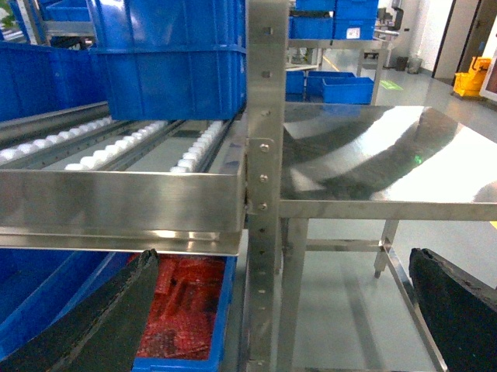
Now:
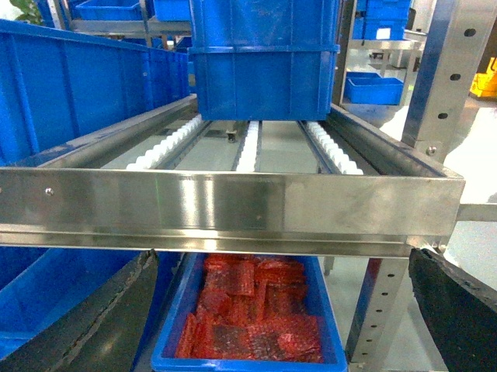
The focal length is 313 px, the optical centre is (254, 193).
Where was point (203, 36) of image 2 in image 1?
[103, 36]
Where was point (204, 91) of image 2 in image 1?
[109, 91]
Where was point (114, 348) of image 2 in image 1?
on the gripper
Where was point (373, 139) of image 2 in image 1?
[234, 138]
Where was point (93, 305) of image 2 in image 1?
on the gripper
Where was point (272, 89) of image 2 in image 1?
[175, 89]
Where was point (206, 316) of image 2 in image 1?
hidden
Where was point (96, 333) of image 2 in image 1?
on the gripper
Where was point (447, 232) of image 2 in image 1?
[228, 228]
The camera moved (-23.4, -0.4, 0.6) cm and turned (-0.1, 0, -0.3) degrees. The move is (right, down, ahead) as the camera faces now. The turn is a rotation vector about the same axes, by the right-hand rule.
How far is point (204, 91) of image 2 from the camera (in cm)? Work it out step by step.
Same point in image 1: (109, 91)
Lens distortion: small
With the camera's turn undone = (109, 91) rotated by (0.1, 0, 0.3) degrees = (109, 90)
Parallax in x = 109 - 204 = -95 px
Pixels from centre = 109 - 254 = -145 px
Depth = (focal length · move right - pixels from centre · move ahead) / parallax = (313 · (-23.4) - (-145) · 0.6) / (-95) = (-7324.2 - (-87)) / (-95) = -7237.2 / (-95) = 76.2 cm
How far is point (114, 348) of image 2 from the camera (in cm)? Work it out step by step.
Same point in image 1: it moves with the camera, so can't triangulate
Depth by eye ≈ 7.6 cm
